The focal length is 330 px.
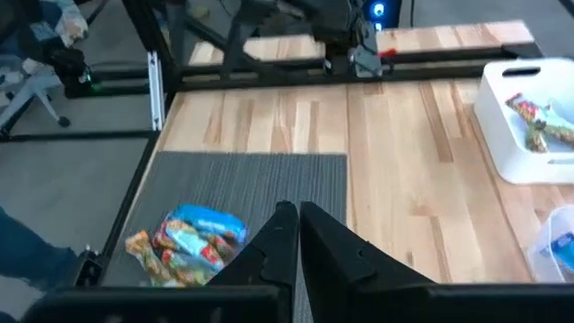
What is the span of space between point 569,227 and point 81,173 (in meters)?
1.975

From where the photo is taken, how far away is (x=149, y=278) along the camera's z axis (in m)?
0.470

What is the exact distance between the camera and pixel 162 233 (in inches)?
19.02

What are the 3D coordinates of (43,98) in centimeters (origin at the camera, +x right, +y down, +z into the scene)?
(-155.2, -39.9, 201.4)

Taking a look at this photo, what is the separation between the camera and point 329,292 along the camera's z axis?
0.074 meters

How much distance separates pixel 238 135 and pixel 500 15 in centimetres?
232.6

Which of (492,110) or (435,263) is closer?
(435,263)

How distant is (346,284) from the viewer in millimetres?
63

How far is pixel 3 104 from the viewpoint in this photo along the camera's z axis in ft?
7.143

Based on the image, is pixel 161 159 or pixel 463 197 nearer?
pixel 463 197

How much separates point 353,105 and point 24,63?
2242 millimetres

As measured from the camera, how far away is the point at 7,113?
2.019 m

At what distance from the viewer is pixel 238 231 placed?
0.488 m

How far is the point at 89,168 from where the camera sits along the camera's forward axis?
1761 millimetres

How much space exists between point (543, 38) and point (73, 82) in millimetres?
2422

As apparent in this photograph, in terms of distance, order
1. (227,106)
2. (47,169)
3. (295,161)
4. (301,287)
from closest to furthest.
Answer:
(301,287), (295,161), (227,106), (47,169)

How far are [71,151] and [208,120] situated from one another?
1.619 m

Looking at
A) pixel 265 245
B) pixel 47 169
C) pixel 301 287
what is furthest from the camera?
pixel 47 169

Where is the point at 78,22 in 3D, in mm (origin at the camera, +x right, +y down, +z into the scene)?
(-1756, -1168, 2683)

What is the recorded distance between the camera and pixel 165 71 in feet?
2.260

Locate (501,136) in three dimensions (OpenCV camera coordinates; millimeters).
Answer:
(321, -38, 506)

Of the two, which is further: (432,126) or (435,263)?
(432,126)

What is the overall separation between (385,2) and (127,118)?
1.660 metres
